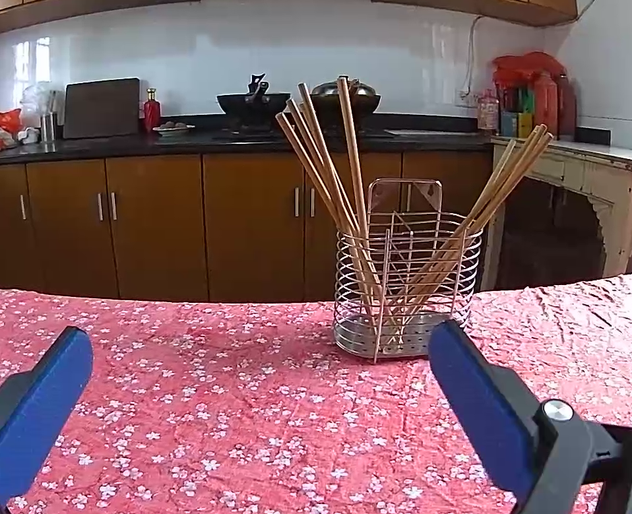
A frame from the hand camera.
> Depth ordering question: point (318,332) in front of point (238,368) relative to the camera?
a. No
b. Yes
a
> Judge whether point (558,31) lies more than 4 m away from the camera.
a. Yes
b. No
b
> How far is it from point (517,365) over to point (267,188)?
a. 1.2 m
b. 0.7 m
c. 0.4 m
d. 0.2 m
a
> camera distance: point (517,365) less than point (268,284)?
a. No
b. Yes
b
